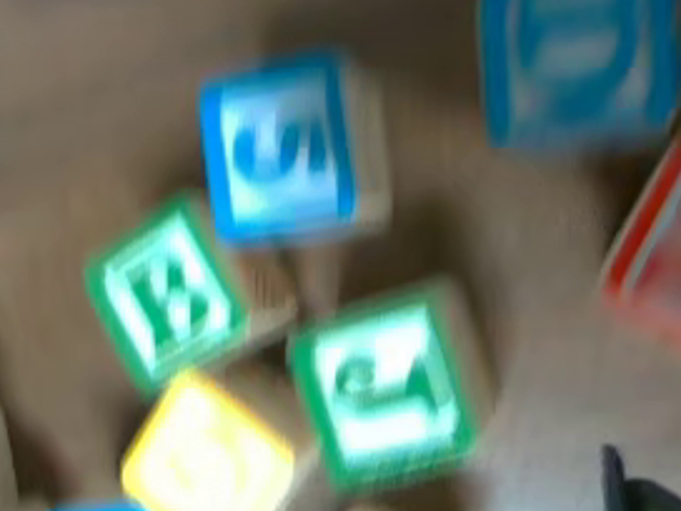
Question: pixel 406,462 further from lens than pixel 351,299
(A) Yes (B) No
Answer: B

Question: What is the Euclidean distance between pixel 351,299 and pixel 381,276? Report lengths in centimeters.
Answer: 0.9 cm

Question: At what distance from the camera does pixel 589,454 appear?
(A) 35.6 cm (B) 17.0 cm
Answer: B

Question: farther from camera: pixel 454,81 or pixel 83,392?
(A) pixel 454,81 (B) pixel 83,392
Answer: B

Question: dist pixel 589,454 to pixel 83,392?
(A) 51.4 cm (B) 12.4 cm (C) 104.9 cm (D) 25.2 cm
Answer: B

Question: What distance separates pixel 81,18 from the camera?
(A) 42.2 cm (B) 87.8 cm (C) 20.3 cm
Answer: C

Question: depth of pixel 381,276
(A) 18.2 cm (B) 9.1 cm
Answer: A

